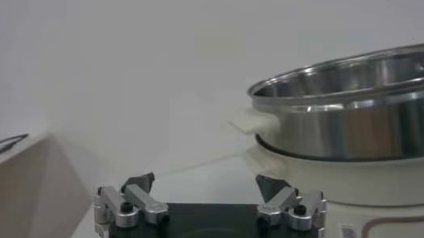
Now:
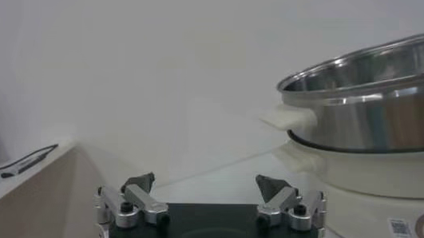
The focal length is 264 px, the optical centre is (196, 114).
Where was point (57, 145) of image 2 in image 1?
[27, 135]
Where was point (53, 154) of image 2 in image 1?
[22, 144]
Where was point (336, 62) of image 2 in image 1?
[306, 71]
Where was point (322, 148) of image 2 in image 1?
[286, 154]
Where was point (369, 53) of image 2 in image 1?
[337, 64]
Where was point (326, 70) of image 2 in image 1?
[296, 78]
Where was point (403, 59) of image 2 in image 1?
[370, 72]
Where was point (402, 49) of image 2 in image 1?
[370, 62]
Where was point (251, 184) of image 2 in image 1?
[222, 184]
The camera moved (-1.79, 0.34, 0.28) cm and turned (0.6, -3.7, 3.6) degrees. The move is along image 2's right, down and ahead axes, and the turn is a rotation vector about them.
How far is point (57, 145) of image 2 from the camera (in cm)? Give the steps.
In image 1: (27, 135)
Lens distortion: small
Corrected for the turn = (27, 135) rotated by (-0.6, 3.7, -3.6) degrees = (52, 147)
Parallax in x = 52 - 57 = -5 px, too small to triangulate
Depth: about 66.2 cm
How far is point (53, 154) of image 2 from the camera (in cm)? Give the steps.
In image 1: (22, 144)
Lens distortion: small
Corrected for the turn = (22, 144) rotated by (-0.6, 3.7, -3.6) degrees = (47, 156)
Parallax in x = 47 - 53 = -6 px, too small to triangulate
Depth: about 59.9 cm
